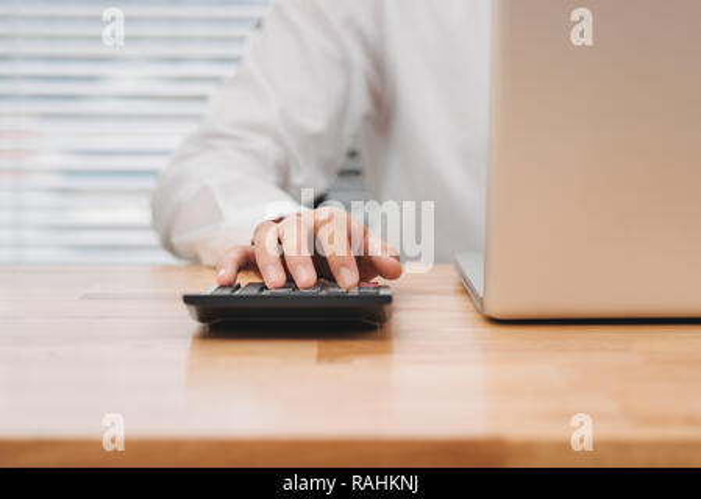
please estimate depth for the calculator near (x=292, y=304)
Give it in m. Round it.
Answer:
approx. 0.59m
